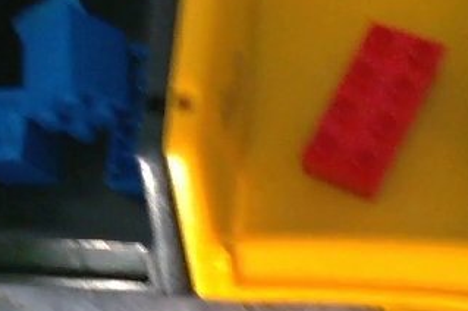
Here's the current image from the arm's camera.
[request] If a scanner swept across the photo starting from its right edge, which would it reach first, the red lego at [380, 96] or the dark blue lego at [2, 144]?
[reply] the red lego
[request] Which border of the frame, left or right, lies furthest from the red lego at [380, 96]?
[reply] left
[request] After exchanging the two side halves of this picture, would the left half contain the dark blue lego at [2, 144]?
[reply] no
